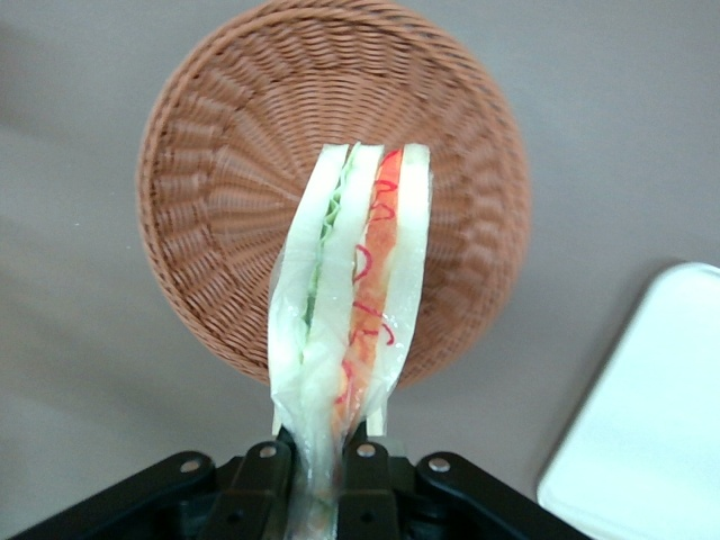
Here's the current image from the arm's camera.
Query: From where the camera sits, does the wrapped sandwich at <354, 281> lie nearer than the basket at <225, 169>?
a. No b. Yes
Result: b
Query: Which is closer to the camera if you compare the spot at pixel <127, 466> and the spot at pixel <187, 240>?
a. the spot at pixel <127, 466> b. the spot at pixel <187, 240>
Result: b
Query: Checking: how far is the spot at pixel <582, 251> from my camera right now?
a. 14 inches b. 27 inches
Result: a
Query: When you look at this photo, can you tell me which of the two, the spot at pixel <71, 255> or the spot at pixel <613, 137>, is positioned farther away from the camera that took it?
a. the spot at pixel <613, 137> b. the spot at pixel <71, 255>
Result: b
